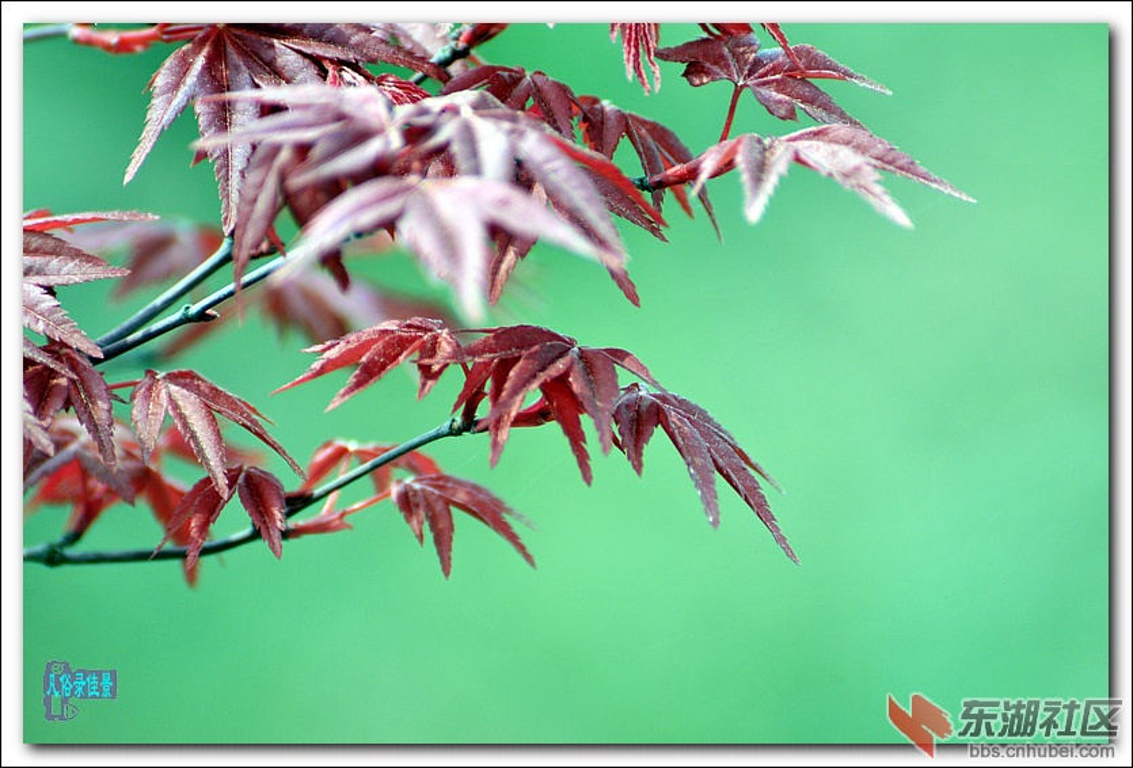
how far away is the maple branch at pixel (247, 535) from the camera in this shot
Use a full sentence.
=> The maple branch at pixel (247, 535) is at a depth of 26.6 centimetres.
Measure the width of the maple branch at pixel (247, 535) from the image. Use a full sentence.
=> A grasp on the maple branch at pixel (247, 535) requires a jaw opening of about 0.3 centimetres.
